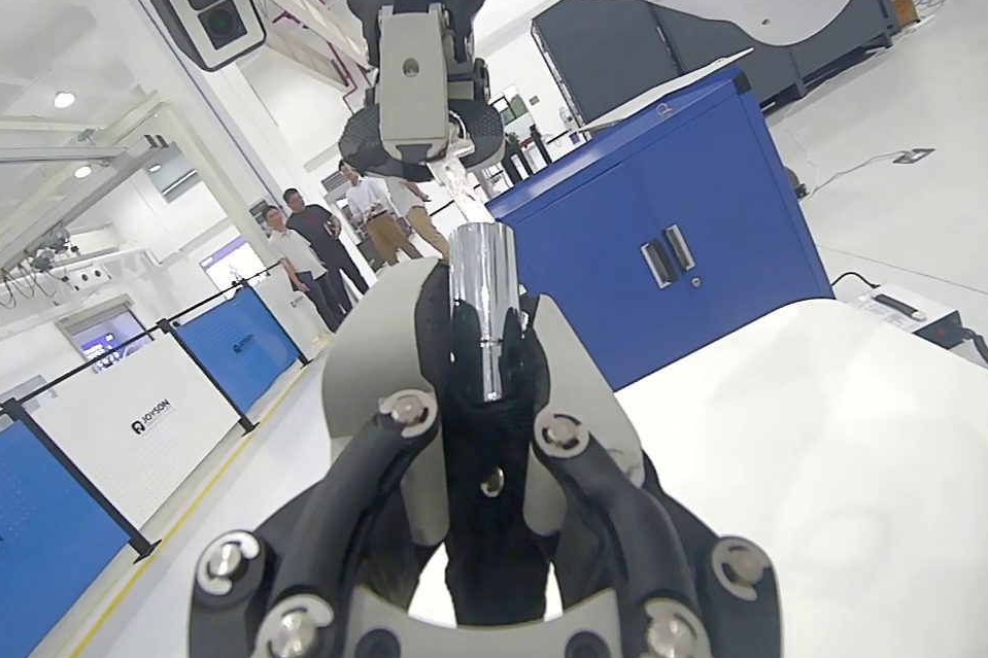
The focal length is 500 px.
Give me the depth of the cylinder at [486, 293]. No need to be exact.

Its depth is about 12 centimeters.

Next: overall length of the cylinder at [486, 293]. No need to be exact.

It's 5 centimeters long.

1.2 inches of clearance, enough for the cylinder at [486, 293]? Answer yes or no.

yes

